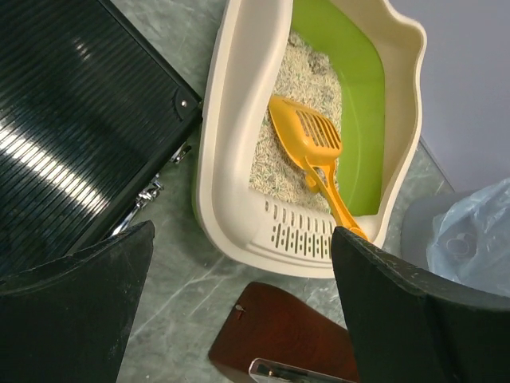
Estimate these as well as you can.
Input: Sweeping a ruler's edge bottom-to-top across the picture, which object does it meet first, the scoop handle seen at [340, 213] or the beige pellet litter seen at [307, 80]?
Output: the scoop handle
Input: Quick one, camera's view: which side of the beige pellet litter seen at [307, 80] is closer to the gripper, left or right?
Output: left
